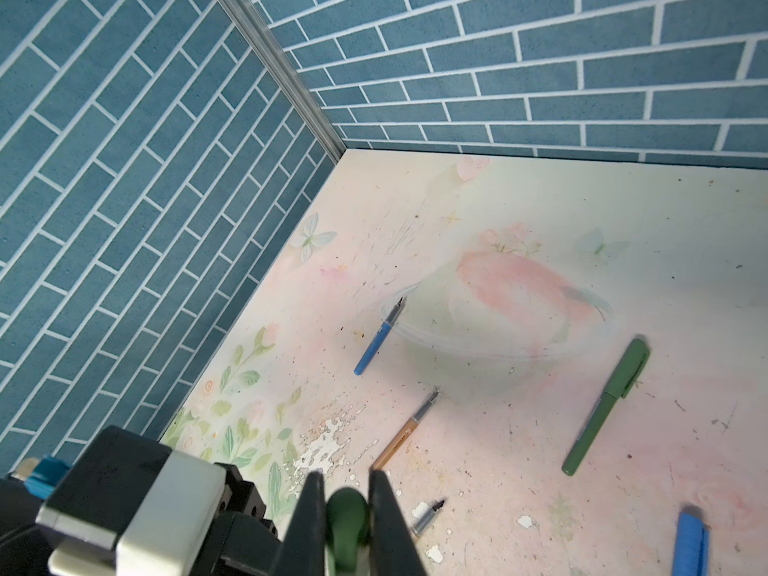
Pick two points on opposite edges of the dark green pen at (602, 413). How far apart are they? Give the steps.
Real span ≈ 13.9 cm
Edge pixels: (567, 474), (644, 341)
Span in pixels = √((644 − 567)² + (474 − 341)²) = 154 px
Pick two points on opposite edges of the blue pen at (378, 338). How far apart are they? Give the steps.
Real span ≈ 12.7 cm
Edge pixels: (356, 374), (405, 297)
Span in pixels = √((405 − 356)² + (374 − 297)²) = 91 px
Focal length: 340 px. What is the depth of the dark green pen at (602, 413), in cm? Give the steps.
Distance from the camera = focal length × real span ÷ span in pixels = 340 × 13.9 ÷ 154 = 30.7 cm
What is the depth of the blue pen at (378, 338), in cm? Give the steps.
Distance from the camera = focal length × real span ÷ span in pixels = 340 × 12.7 ÷ 91 = 47.5 cm
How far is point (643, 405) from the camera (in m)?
0.32
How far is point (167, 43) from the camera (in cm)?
54.5
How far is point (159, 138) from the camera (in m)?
0.57
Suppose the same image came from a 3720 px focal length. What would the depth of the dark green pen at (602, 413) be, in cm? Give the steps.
Distance from the camera = focal length × real span ÷ span in pixels = 3720 × 13.9 ÷ 154 = 335.8 cm
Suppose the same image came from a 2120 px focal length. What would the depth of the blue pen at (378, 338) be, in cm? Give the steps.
Distance from the camera = focal length × real span ÷ span in pixels = 2120 × 12.7 ÷ 91 = 295.9 cm
